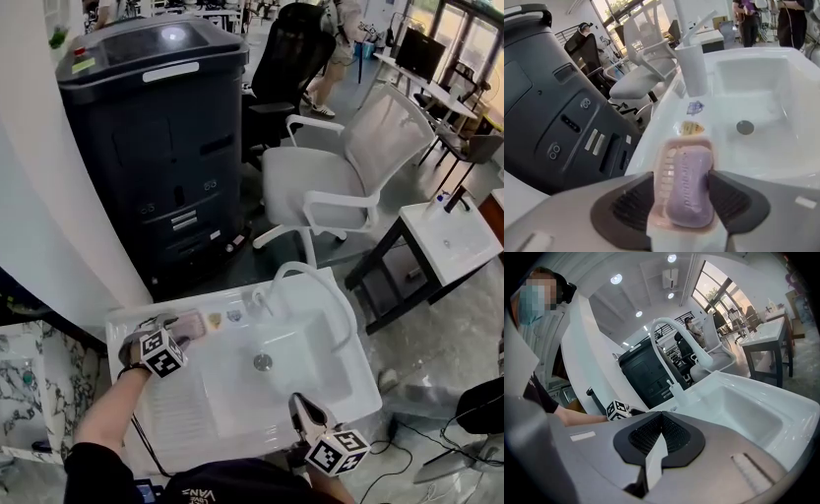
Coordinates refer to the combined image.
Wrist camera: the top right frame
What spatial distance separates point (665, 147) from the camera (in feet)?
0.558

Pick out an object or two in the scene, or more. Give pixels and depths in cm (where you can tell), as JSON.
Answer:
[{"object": "sink", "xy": [806, 146]}, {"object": "soap", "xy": [690, 184]}, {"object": "pink dish", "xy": [664, 153], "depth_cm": 16.4}]

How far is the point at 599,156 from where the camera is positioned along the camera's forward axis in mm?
412

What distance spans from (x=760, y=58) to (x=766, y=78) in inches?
3.22

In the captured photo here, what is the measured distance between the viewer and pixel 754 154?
0.219 metres

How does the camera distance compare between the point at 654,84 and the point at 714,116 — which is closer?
the point at 714,116

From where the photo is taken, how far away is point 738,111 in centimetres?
30.7

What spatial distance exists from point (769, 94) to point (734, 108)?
0.162 meters

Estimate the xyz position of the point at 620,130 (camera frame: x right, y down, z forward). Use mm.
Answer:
(-219, 25, 558)

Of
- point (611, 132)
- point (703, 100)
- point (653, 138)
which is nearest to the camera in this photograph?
point (653, 138)

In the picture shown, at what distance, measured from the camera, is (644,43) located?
26.44 inches

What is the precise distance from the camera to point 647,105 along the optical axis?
3.684 feet

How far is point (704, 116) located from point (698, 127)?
0.096ft

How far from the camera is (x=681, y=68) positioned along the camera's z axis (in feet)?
0.640

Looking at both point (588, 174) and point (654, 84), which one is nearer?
point (588, 174)

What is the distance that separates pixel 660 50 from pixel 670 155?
754 mm

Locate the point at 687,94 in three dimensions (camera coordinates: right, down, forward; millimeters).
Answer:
(59, -76, 241)

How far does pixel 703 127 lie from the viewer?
0.585 feet
